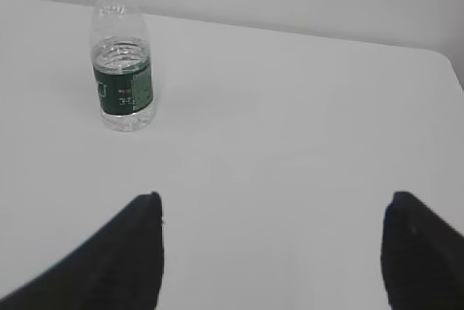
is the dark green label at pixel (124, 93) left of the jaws yes
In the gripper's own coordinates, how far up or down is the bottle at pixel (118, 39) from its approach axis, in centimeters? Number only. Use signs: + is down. 6.0
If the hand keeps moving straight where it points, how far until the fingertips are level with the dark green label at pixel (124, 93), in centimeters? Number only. 37.1
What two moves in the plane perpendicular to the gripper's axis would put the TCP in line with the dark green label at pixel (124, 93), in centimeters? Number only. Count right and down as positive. -14.7, 12.0
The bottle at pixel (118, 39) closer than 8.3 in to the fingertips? no
